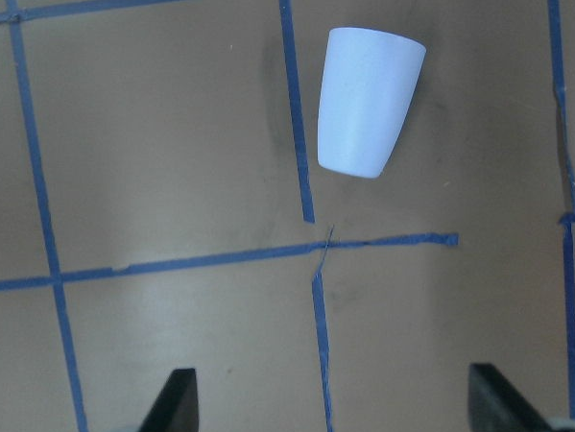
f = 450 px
Report the depth value at pixel (108, 153). In cm, please. Just the number.
40.9
How far from the camera would you say pixel (69, 10) is? In cm, please. Just the number.
39.5
Would pixel (8, 206) be more than 30 centimetres from the camera in this shot? (yes/no)
yes
Where along the depth axis is pixel (362, 214), counting from the camera? In cm, please. Just the number.
41.0
Camera-to-pixel (271, 345) range? In cm, please. Just the number.
42.5
I'm wondering how far pixel (69, 10) is from pixel (271, 345). In cm, please. Just the number.
35.4
the depth at pixel (351, 284)? In cm, please. Just the number.
41.7
